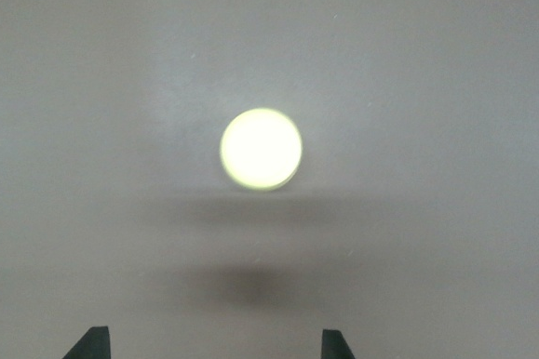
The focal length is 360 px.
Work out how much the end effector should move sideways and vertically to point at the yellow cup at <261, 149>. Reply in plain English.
It needs 0.024 m to the right and 0.089 m up.
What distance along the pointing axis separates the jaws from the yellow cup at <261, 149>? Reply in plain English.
I'd say 0.101 m.
